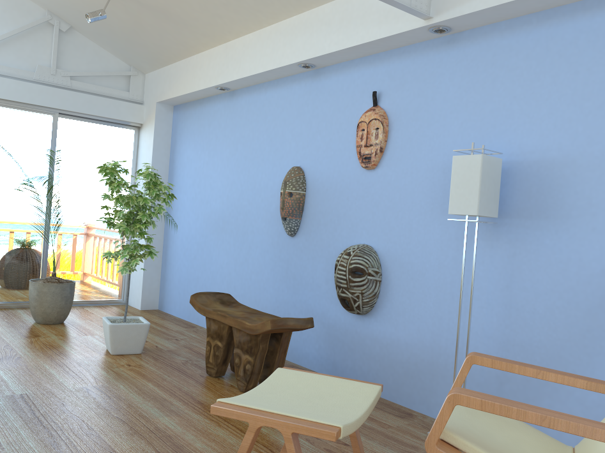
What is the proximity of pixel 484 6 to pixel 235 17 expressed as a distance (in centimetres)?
220

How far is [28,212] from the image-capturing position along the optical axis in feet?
18.3

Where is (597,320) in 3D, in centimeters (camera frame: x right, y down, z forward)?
(132, 42, 255)

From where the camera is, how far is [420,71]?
3.44 metres

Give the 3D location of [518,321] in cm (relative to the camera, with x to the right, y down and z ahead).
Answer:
(108, 48, 285)

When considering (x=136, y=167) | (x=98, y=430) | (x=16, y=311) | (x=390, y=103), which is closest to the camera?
(x=98, y=430)

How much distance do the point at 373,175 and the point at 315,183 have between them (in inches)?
22.9

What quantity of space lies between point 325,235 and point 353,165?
0.54 m

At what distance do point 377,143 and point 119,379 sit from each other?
219 cm

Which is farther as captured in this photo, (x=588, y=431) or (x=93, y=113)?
(x=93, y=113)

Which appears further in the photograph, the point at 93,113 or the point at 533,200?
the point at 93,113

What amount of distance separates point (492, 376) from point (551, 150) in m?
1.18

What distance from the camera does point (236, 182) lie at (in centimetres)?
500

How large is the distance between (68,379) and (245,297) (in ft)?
5.60

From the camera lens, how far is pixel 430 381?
3.24 meters

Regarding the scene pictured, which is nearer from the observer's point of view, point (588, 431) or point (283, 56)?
point (588, 431)

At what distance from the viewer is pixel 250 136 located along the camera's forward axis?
4.87m

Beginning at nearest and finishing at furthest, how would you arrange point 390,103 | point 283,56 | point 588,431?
point 588,431 → point 390,103 → point 283,56

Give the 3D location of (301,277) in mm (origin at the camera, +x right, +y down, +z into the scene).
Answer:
(-5, 382, 4210)

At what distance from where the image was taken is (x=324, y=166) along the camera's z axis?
4.08m

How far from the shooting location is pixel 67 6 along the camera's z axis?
5353 mm

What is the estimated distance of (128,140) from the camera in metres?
6.22

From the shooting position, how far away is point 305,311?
4.16m
